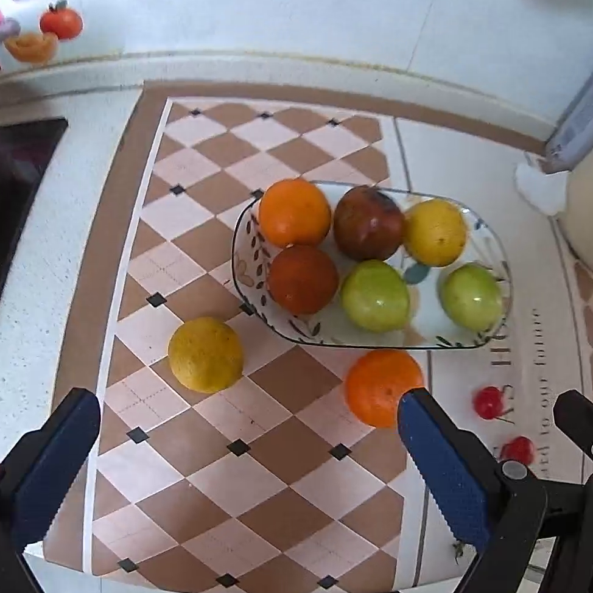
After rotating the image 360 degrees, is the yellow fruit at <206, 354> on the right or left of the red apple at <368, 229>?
left
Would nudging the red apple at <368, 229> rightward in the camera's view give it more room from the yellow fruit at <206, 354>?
yes
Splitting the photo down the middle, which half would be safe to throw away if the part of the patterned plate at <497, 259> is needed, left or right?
left
